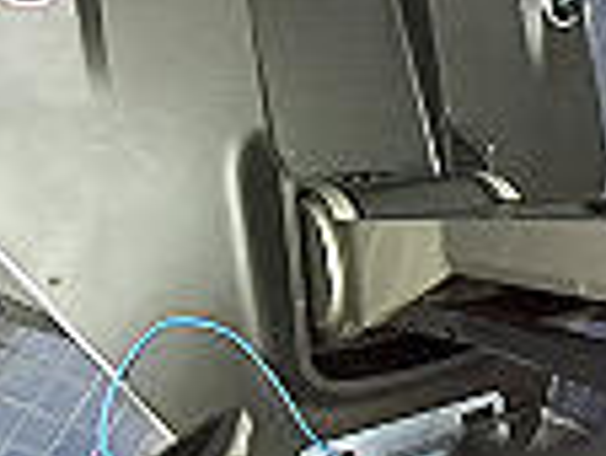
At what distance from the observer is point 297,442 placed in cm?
40.9

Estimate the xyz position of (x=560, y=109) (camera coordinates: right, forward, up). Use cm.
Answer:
(28.5, 53.0, 13.0)

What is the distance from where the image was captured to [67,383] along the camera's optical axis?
65.6 cm

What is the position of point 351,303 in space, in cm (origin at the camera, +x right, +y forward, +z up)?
(3.4, 34.1, -5.4)

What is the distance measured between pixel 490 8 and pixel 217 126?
1.087ft

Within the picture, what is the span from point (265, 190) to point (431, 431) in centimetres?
27.7

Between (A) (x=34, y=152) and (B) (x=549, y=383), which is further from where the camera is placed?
(B) (x=549, y=383)

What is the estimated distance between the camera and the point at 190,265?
393 millimetres

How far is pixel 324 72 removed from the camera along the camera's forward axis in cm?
49.2

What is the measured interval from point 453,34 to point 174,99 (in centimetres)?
29.7

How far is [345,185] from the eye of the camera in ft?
1.236

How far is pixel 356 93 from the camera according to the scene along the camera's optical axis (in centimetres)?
49.8

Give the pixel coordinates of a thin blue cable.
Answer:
(179, 324)

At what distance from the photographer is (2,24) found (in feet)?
1.195

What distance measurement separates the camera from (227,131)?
1.365 feet

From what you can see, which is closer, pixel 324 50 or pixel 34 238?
pixel 34 238

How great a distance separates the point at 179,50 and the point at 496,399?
445 mm
